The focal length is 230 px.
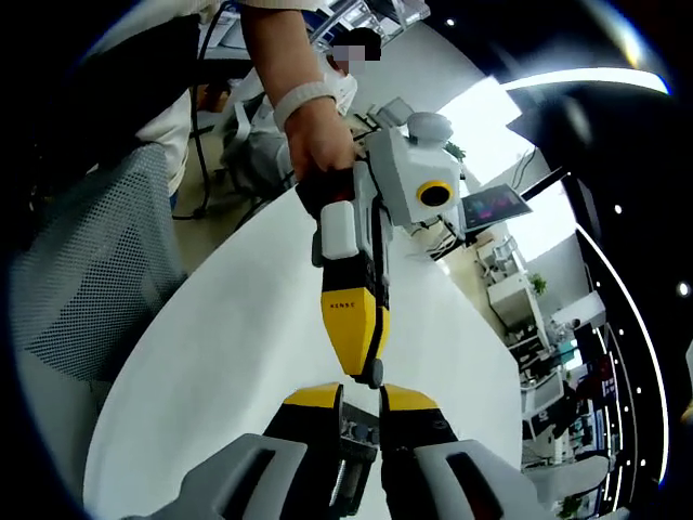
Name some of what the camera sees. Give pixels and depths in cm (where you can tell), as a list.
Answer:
- mesh chair (76, 282)
- vise (357, 439): 21.0 cm

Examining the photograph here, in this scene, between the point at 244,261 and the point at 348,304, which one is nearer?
the point at 348,304

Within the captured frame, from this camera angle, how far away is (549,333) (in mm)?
3235

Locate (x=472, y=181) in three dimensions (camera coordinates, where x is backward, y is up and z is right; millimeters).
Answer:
(-3717, 1801, 2197)

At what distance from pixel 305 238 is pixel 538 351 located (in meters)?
4.771

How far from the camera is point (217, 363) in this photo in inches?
7.89

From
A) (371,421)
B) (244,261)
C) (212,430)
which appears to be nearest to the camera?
(212,430)

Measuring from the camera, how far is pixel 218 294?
237 millimetres

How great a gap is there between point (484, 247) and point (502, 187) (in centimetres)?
441.2

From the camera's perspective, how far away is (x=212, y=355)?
201 millimetres

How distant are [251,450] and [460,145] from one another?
4548 mm

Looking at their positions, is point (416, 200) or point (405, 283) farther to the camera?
point (405, 283)

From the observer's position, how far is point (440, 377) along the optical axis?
438 millimetres

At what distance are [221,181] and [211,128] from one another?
538mm

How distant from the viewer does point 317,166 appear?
16.4 cm

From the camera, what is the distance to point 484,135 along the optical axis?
3081 millimetres

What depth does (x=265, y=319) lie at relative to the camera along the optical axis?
0.870 ft

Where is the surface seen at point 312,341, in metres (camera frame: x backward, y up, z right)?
(-0.294, -0.088, -0.060)
